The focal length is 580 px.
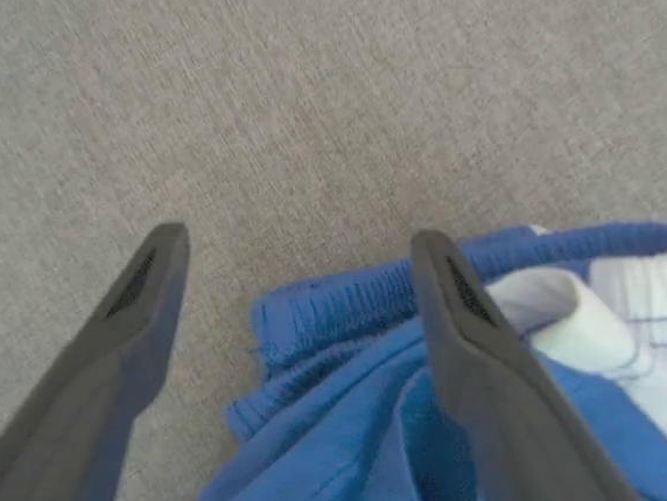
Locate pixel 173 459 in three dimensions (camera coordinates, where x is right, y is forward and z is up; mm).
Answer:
(-50, 183, -65)

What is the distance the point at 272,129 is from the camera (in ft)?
0.568

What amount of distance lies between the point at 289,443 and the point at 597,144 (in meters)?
0.122

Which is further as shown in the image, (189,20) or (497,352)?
(189,20)

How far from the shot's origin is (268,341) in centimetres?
14.9

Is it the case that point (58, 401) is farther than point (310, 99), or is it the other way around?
point (310, 99)

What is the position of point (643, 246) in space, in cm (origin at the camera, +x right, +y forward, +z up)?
(6.7, 13.2, 0.1)

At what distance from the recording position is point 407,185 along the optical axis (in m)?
0.174

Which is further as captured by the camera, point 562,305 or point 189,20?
point 189,20

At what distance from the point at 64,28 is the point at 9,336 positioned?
103 mm

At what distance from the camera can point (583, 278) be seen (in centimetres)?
12.5

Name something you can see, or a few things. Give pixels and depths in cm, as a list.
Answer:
- crumpled garment (345, 470): 12.2 cm

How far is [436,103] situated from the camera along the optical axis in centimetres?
17.3

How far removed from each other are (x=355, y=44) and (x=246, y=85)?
3.5 centimetres

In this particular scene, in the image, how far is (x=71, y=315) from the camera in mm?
182

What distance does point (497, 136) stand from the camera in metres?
0.174

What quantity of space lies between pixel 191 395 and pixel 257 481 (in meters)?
0.063

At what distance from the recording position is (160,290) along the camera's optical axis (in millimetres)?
88
